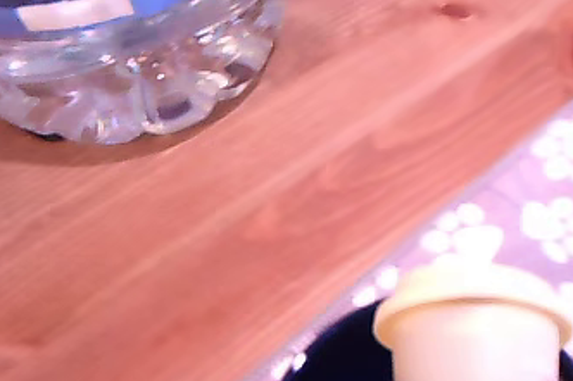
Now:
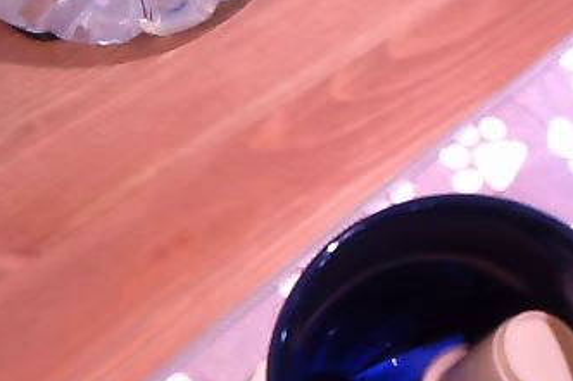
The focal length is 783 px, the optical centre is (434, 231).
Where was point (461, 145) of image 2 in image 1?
[441, 230]
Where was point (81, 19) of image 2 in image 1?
[87, 122]
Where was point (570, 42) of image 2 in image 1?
[541, 131]
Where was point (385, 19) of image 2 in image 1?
[370, 113]
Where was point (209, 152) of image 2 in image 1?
[206, 242]
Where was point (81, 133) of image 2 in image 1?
[87, 227]
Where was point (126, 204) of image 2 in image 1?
[128, 294]
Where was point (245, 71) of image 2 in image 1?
[240, 165]
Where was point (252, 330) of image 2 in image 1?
out of view
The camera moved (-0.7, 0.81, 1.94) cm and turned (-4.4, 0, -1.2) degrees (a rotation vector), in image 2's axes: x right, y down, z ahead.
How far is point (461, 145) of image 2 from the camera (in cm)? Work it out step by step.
Same point in image 1: (441, 230)
Lens distortion: small
Without the rotation = (441, 230) rotated by (4.4, 0, 1.2) degrees = (442, 170)
Parallax in y = 170 - 145 = 25 px
Pixels from centre = 170 - 231 = -61 px
Depth = (focal length * move down - pixels from centre * move ahead) / parallax = (783 * 0.81 - (-61) * 1.94) / 25 = (634.23 - (-118.34)) / 25 = 752.57 / 25 = 30.1 cm
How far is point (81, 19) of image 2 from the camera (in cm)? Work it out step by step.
Same point in image 1: (87, 122)
Lens distortion: small
Without the rotation = (87, 122) rotated by (4.4, 0, 1.2) degrees = (85, 53)
Parallax in y = 53 - 19 = 34 px
Pixels from centre = 53 - 231 = -178 px
Depth = (focal length * move down - pixels from centre * move ahead) / parallax = (783 * 0.81 - (-178) * 1.94) / 34 = (634.23 - (-345.32)) / 34 = 979.55 / 34 = 28.8 cm
